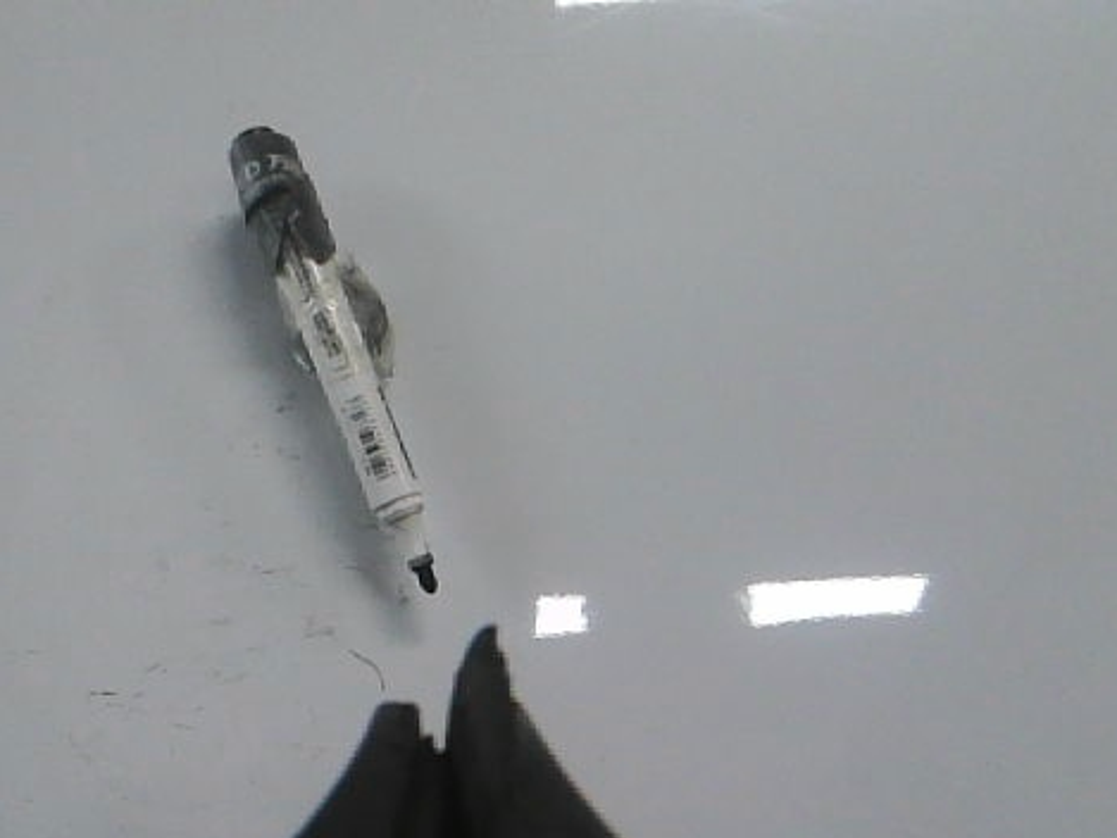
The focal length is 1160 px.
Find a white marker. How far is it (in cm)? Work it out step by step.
Pixel: (334, 308)
Endpoints: (252, 129), (423, 514)
Span in pixels = sqrt((423 - 252)^2 + (514 - 129)^2) = 421 px
Real span: about 11.7 cm
Depth = focal length * real span / span in pixels = 1160 * 11.7 / 421 = 32.2 cm
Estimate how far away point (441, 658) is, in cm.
32.9
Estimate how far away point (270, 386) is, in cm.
34.1
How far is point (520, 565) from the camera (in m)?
0.33
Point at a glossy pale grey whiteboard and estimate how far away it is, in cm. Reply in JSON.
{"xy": [815, 286], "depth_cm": 34.5}
